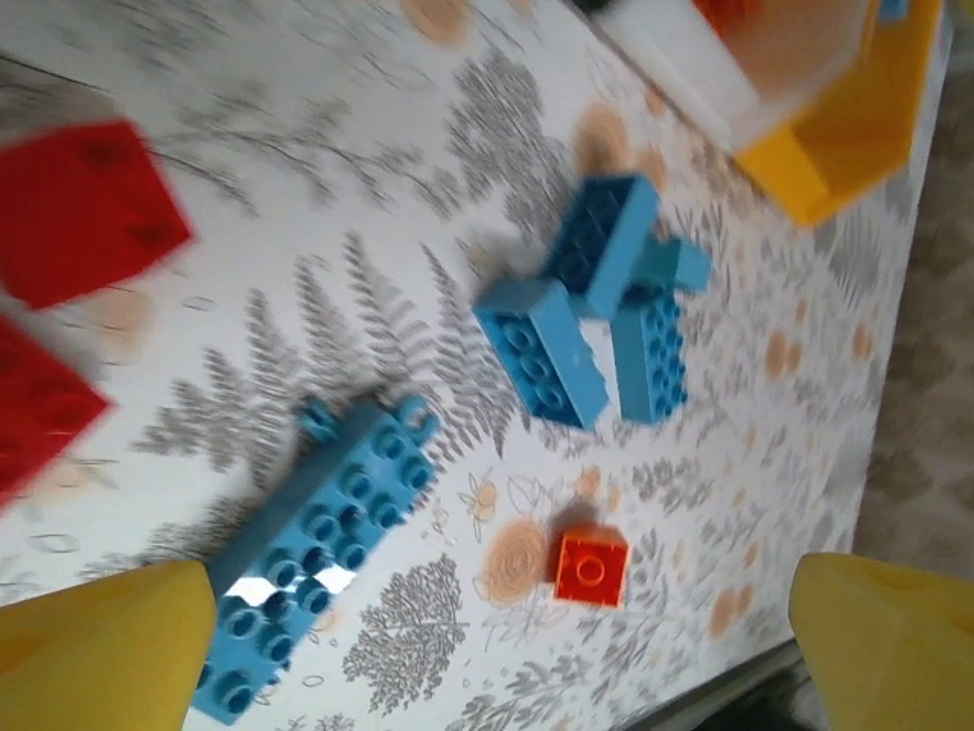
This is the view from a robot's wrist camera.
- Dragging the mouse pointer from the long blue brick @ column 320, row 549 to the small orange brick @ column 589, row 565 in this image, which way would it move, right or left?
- Right.
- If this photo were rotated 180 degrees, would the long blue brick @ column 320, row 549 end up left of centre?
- No.
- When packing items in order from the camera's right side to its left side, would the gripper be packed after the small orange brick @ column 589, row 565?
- Yes.
